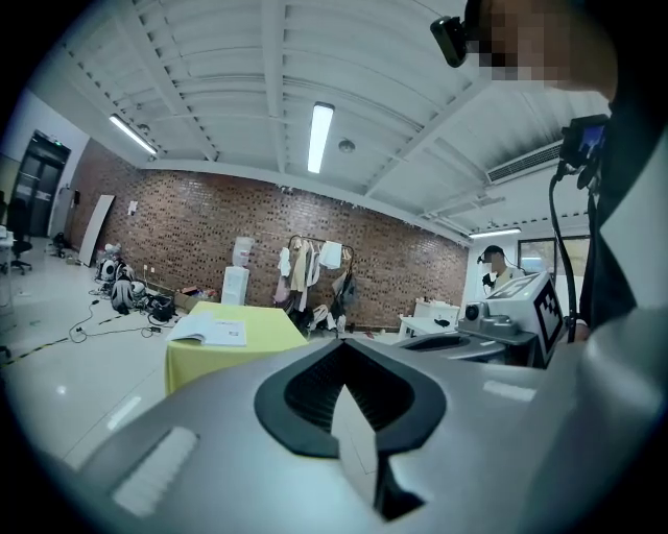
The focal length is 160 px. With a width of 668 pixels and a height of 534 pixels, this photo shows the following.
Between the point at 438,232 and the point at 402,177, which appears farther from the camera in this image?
the point at 438,232

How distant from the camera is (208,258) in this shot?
2.30 metres

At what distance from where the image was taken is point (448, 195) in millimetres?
2470

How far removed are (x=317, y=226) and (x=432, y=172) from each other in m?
2.13

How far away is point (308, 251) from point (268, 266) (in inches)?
35.71

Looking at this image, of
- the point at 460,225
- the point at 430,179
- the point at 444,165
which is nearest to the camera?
the point at 444,165

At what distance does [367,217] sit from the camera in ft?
9.94

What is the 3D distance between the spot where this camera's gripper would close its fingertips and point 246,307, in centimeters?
116.8

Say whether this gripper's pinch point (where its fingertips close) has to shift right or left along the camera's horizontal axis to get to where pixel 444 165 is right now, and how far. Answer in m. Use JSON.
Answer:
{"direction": "right", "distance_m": 1.532}

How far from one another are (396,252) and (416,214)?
3.550 ft

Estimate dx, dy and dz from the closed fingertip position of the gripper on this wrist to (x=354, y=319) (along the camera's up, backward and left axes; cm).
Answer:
(-104.2, -283.7, -29.9)

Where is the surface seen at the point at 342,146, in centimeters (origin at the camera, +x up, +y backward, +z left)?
(134.4, -156.5, -4.9)

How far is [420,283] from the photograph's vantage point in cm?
332.7

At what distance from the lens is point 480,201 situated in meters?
2.15

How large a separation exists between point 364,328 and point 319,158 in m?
2.99

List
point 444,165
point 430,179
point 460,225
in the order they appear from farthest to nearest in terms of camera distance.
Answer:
point 460,225, point 430,179, point 444,165

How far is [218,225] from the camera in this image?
235.5 cm

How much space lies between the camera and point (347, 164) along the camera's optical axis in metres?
2.42

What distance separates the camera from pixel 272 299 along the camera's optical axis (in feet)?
8.49

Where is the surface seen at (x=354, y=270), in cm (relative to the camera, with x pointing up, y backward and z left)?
(-13.7, -295.2, -29.9)

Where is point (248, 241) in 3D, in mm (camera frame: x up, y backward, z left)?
(352, -2311, 1433)

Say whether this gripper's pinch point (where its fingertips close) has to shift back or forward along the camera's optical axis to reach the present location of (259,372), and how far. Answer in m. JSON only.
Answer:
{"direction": "back", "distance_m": 0.051}

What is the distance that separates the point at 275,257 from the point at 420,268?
9.960 ft

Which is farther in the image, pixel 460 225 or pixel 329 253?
pixel 460 225

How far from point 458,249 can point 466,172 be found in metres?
2.55

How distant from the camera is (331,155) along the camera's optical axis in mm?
2268

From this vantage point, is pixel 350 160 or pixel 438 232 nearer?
pixel 350 160
